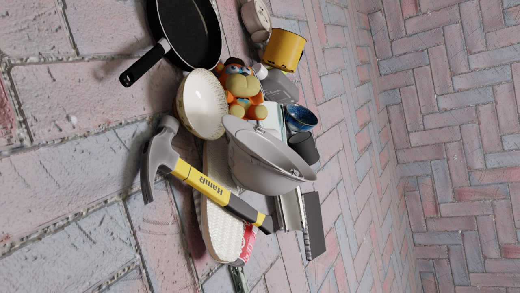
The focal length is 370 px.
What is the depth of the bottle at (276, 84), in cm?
104.2
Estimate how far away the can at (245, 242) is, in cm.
81.1
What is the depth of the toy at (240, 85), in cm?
86.2
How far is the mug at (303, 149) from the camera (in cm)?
119.1
